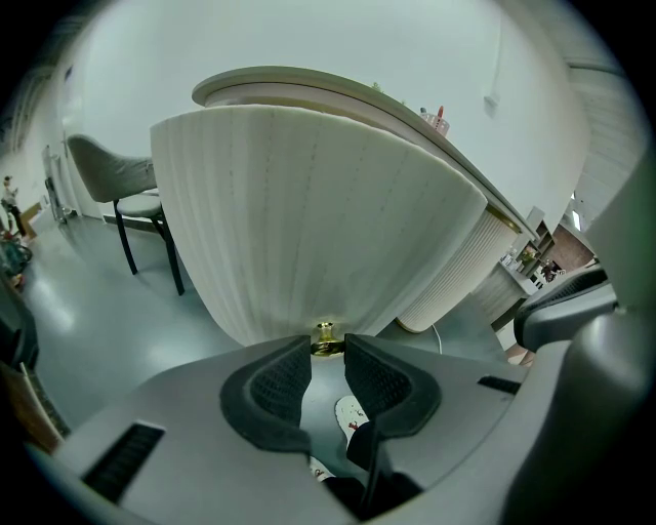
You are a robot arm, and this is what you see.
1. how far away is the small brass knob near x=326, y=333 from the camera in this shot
Roughly 10.2 centimeters from the viewpoint.
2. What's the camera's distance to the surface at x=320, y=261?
7.8 centimeters, roughly.
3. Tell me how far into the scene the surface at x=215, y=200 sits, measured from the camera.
Its depth is about 6.1 centimeters.
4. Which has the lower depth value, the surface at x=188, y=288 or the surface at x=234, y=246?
Going with the surface at x=234, y=246.
